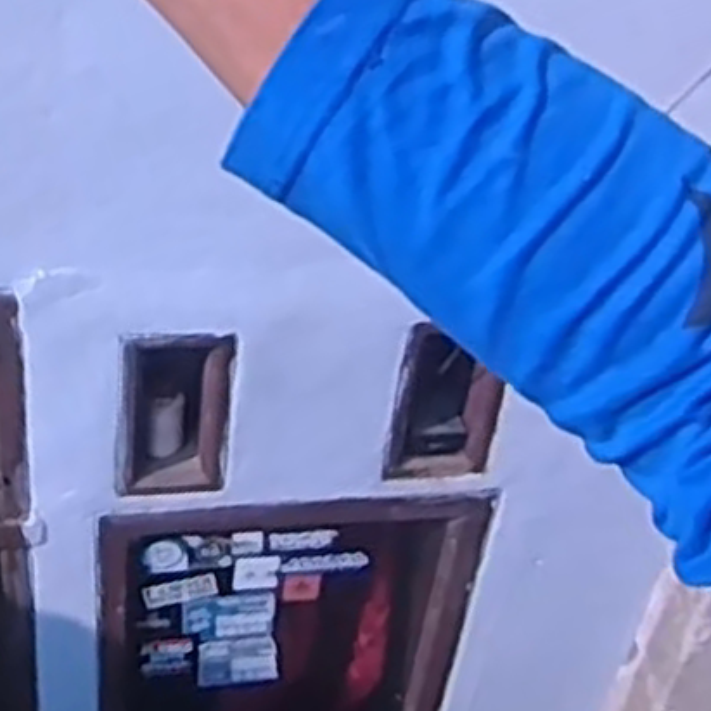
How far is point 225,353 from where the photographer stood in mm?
1380

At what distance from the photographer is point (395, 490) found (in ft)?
5.191

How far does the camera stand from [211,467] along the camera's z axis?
4.856ft

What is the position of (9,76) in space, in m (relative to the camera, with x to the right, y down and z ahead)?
(-0.330, -0.267, 1.120)

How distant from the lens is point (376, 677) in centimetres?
183.3

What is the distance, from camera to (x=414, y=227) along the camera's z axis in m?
0.348

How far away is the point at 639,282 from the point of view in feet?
1.129

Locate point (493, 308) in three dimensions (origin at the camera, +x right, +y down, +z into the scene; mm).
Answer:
(38, -14, 358)

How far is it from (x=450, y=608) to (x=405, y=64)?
4.726ft

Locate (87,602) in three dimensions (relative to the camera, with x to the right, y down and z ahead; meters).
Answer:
(-0.350, 0.323, 1.550)

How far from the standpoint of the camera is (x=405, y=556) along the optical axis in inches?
68.25

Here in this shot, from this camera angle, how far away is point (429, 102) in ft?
1.065

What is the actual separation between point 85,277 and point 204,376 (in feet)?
0.678

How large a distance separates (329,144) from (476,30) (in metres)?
0.049

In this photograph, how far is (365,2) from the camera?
12.41 inches
